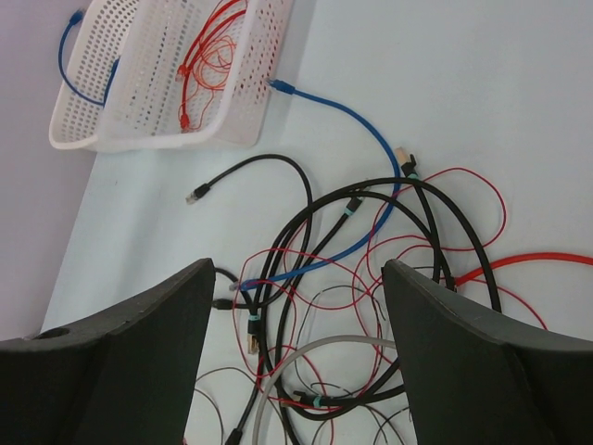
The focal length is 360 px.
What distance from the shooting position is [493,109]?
0.346 meters

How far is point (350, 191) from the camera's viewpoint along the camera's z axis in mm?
392

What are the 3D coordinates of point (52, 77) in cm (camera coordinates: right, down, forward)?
(-48.2, -28.6, 69.6)

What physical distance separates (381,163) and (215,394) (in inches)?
13.14

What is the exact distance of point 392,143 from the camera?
394 millimetres

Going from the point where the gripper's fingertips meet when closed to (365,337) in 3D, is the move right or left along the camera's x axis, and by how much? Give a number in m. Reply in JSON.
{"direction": "right", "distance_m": 0.061}

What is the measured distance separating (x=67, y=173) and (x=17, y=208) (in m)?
0.110

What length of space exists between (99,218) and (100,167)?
0.370 feet

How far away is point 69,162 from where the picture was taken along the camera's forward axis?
0.736 metres

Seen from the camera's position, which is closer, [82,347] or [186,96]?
[82,347]

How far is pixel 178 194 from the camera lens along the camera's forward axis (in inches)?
22.17

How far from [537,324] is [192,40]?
64.3cm

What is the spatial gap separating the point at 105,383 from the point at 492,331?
0.252 feet

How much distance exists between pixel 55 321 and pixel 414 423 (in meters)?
0.747

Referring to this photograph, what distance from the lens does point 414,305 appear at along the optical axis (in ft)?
0.355

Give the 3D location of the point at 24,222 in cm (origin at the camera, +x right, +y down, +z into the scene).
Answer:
(-52.5, -0.5, 68.1)

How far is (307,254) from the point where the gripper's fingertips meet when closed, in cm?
24.2

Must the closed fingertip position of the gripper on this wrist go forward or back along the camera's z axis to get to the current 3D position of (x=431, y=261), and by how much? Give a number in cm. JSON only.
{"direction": "forward", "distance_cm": 19.2}

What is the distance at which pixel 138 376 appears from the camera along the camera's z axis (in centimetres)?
8.1

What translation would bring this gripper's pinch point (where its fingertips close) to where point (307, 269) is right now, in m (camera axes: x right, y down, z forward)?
(0.008, 0.031, 0.242)

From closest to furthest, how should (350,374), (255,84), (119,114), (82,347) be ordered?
(82,347), (350,374), (255,84), (119,114)

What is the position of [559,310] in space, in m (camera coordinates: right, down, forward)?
(0.204, 0.067, 0.283)

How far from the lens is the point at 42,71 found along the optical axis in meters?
0.681

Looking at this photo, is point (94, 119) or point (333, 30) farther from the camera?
point (94, 119)

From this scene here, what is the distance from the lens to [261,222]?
462 millimetres

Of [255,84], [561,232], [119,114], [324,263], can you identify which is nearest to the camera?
[561,232]

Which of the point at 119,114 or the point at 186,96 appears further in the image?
the point at 186,96
